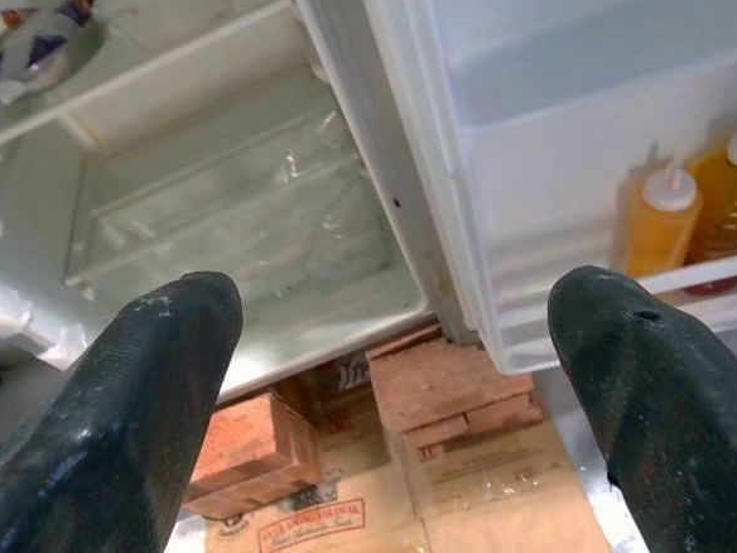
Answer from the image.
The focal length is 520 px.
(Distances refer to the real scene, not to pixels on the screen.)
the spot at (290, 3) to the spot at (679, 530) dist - 0.478 m
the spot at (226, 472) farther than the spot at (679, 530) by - 0.667 m
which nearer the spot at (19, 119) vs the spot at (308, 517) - the spot at (19, 119)
